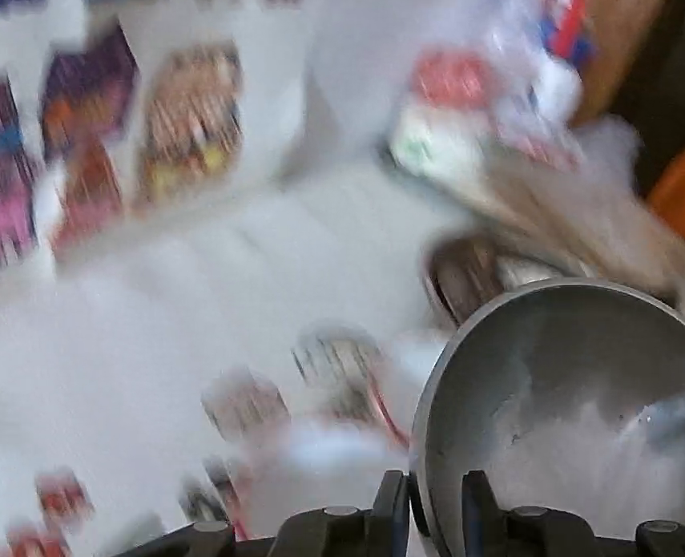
Do you have the steel bowl in sight?
Answer: yes
How far off is the surface at (277, 292) from whoever took this picture?
Answer: That's 14.0 inches.
